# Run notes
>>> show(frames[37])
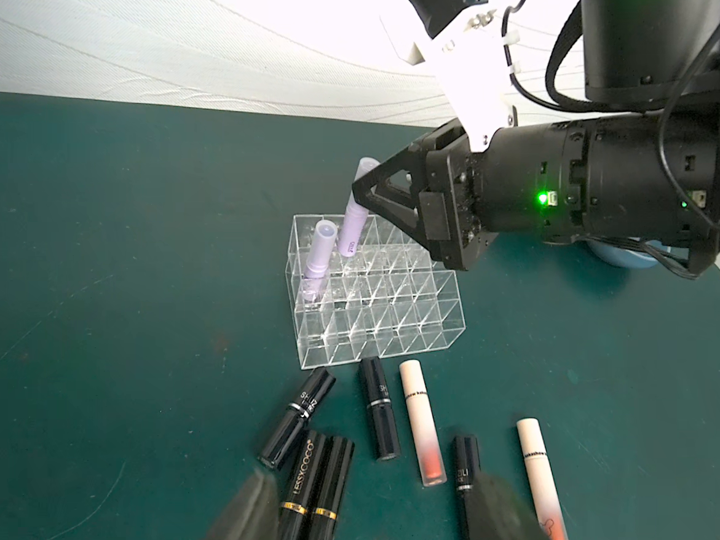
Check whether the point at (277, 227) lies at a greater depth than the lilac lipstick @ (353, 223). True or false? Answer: True
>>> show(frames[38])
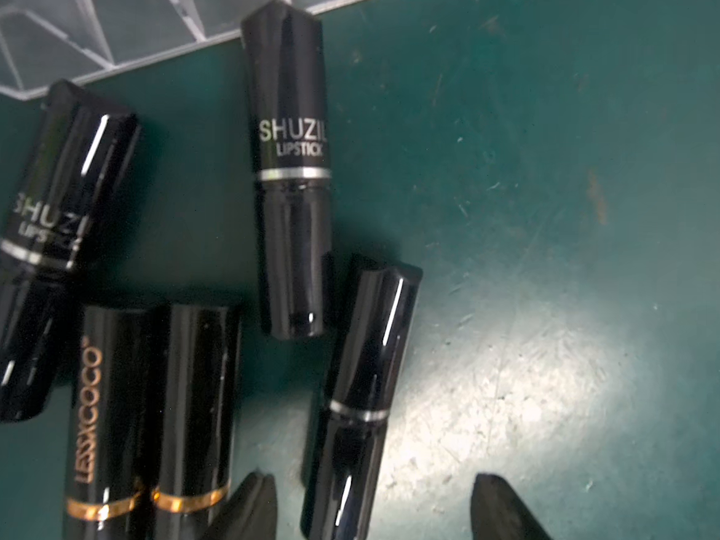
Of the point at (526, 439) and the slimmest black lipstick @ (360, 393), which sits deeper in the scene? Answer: The point at (526, 439)
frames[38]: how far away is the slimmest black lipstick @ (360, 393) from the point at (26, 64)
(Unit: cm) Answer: 11.3 centimetres
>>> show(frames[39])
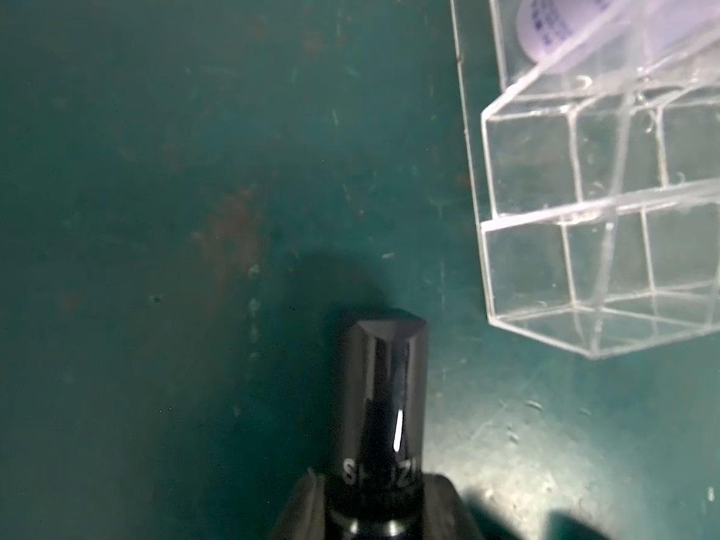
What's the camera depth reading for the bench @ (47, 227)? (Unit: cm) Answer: 8.4 centimetres
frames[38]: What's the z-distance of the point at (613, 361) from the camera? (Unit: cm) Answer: 13.5 centimetres
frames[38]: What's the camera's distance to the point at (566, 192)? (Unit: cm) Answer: 12.5 centimetres
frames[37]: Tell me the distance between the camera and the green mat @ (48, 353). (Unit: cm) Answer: 30.3 centimetres
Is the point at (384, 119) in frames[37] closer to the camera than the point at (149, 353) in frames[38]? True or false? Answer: False
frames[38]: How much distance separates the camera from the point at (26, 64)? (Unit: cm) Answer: 10.4 centimetres
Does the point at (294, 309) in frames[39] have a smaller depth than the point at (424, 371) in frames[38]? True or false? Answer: True
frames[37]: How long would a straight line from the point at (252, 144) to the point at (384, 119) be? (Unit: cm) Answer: 20.1 centimetres
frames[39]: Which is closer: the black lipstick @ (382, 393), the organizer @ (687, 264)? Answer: The black lipstick
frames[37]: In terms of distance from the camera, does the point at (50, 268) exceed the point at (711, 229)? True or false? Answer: True
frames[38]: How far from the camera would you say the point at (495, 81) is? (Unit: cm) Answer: 11.8 centimetres
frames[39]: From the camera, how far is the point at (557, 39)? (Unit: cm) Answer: 8.3 centimetres
